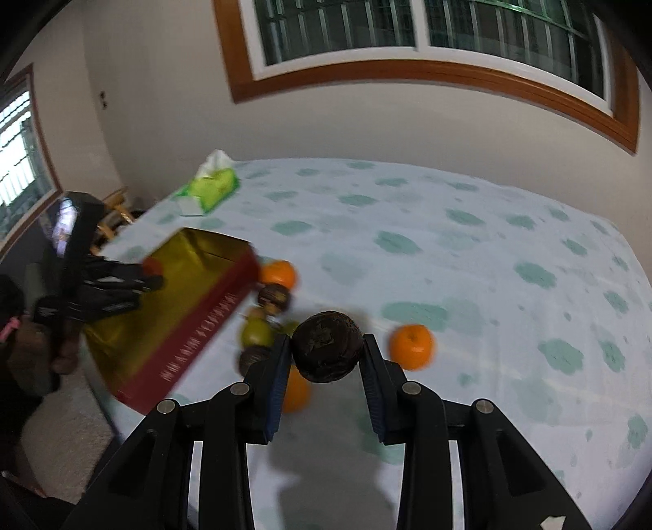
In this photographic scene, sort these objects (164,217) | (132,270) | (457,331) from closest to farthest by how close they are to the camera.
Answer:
(457,331)
(132,270)
(164,217)

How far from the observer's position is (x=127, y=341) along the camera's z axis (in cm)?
26.1

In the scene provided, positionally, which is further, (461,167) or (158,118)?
(158,118)

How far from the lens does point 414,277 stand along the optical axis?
11.01 inches

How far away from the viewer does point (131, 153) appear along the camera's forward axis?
4.883 feet

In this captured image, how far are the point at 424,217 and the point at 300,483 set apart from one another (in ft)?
1.246

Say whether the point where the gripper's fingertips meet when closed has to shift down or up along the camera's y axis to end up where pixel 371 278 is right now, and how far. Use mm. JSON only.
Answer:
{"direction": "up", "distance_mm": 35}

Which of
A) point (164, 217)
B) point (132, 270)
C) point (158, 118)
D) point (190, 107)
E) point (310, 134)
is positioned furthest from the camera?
point (158, 118)

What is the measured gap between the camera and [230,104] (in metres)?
0.852

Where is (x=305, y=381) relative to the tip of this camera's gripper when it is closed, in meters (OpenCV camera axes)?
(-0.016, 0.047, 0.059)

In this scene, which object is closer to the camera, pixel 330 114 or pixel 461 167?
pixel 461 167

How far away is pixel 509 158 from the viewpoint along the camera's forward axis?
528 millimetres

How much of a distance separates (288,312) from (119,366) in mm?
245

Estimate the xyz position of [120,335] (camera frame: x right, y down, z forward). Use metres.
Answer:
(-0.298, 0.085, 0.268)

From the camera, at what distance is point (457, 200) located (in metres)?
0.396

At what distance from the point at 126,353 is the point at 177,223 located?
0.335 m

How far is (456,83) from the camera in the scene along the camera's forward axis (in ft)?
1.548

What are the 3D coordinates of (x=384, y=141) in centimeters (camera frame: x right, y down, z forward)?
(19.2, -43.7, 70.9)

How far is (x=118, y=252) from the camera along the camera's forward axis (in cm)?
45.4

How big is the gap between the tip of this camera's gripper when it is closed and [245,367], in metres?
0.099

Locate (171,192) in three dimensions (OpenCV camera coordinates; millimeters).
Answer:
(-1135, -628, 1538)

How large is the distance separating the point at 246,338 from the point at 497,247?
0.343m

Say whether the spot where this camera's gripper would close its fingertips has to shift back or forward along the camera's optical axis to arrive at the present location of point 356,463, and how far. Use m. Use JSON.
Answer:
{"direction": "forward", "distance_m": 0.022}

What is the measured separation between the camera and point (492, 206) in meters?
0.376

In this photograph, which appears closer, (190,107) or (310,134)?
(310,134)

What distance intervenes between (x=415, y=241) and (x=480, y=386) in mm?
211

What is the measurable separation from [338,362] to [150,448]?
84mm
